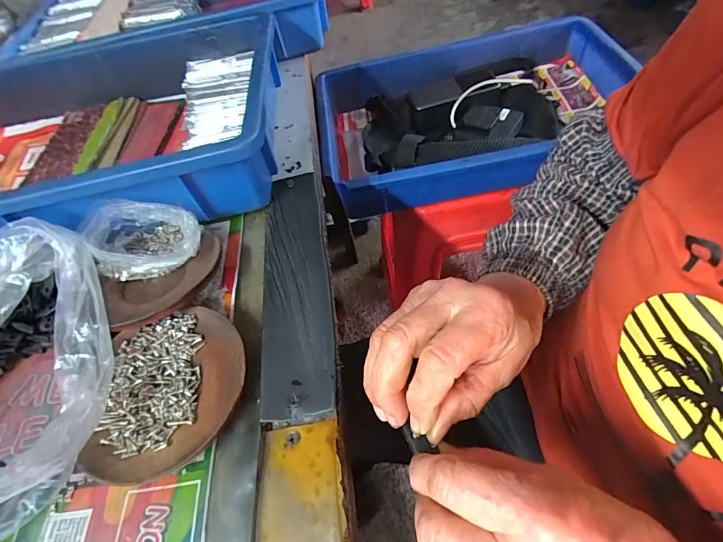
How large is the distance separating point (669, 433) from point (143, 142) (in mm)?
542

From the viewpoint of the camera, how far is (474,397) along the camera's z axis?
202mm

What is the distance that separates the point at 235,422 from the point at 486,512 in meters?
0.161

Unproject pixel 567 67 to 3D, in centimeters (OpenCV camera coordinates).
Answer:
(33.4, -32.9, 63.0)

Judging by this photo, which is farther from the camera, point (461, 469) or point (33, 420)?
point (33, 420)

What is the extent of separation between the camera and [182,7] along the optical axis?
0.623m

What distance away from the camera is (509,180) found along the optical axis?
1.649 feet

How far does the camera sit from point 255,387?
26.1cm

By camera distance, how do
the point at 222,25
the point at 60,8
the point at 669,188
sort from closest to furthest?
the point at 669,188 → the point at 222,25 → the point at 60,8

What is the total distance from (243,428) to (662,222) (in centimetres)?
26.8

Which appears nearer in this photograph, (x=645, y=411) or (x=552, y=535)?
(x=552, y=535)

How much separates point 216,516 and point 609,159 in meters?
0.368

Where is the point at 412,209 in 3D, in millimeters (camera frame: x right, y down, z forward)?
(71, -86, 547)

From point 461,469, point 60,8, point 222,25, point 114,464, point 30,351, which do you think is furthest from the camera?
point 60,8

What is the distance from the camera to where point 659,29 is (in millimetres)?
1576

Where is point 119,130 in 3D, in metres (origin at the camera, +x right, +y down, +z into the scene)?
(-0.282, -0.164, 0.456)

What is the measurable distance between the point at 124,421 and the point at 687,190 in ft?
1.136

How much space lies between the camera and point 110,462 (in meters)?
0.235

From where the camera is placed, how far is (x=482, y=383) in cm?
20.6

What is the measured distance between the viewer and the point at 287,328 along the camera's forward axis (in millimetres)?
275

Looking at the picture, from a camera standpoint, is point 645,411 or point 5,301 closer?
point 645,411

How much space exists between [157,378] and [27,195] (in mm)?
175

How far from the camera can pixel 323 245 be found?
329 millimetres
